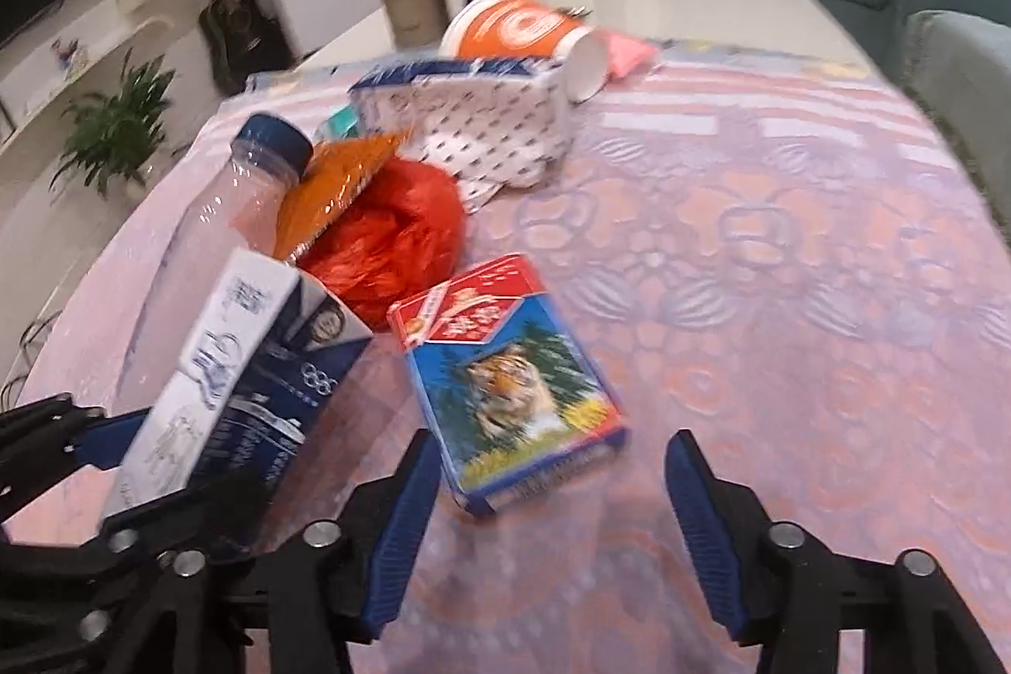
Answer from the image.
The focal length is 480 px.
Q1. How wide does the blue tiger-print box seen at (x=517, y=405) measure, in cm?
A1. 5.7

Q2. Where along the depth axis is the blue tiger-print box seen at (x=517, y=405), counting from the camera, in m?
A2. 0.153

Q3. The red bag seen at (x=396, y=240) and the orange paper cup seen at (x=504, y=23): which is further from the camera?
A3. orange paper cup

